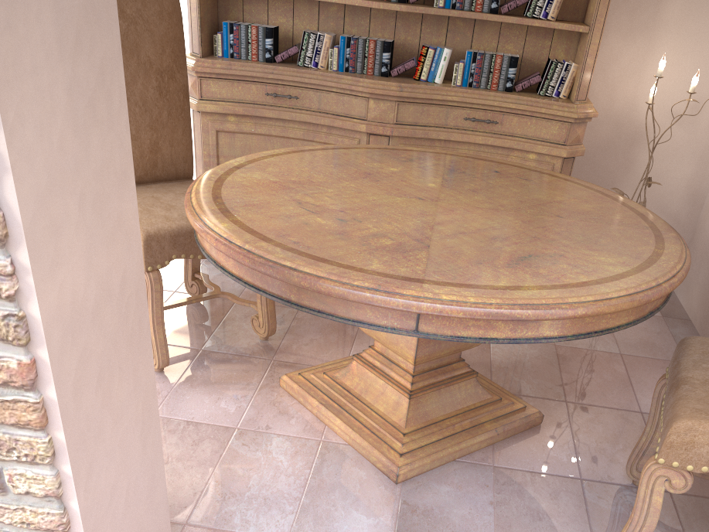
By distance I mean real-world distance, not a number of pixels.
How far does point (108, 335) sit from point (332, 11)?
2.69 meters

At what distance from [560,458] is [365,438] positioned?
0.68m

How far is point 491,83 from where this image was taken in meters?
3.55

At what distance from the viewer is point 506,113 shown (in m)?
3.47

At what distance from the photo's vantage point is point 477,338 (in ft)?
5.36

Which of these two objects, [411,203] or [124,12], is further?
[124,12]

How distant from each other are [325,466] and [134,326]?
941mm

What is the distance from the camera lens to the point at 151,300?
249 cm

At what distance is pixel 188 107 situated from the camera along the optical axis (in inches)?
117

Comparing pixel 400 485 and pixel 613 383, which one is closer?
pixel 400 485

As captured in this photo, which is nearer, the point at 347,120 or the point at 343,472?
the point at 343,472

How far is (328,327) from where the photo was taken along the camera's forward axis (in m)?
3.10

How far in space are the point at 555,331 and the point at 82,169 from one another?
106 cm

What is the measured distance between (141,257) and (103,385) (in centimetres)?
28

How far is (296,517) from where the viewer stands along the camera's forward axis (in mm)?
1916

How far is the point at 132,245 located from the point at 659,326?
2.77m

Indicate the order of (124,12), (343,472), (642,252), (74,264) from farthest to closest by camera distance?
1. (124,12)
2. (343,472)
3. (642,252)
4. (74,264)

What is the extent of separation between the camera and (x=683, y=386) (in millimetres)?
1736

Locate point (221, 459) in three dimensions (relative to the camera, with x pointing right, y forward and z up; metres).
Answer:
(-0.42, 2.15, -0.60)

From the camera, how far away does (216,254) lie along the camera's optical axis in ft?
6.36

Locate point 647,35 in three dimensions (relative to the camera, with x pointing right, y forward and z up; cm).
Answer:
(134, 354, 101)

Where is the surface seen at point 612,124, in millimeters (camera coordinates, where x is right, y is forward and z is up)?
(1258, 3675, 665)

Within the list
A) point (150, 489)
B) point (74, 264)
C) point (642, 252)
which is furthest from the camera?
point (642, 252)
